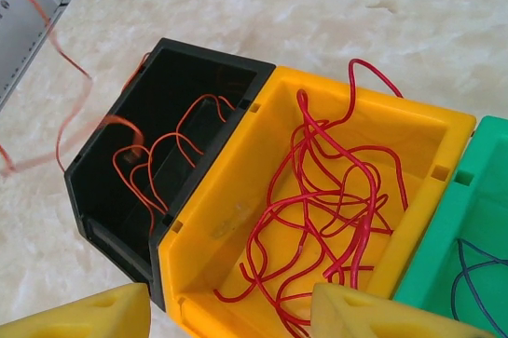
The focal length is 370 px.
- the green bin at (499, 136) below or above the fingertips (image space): above
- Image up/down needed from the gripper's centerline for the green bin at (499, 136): up
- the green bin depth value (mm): 168
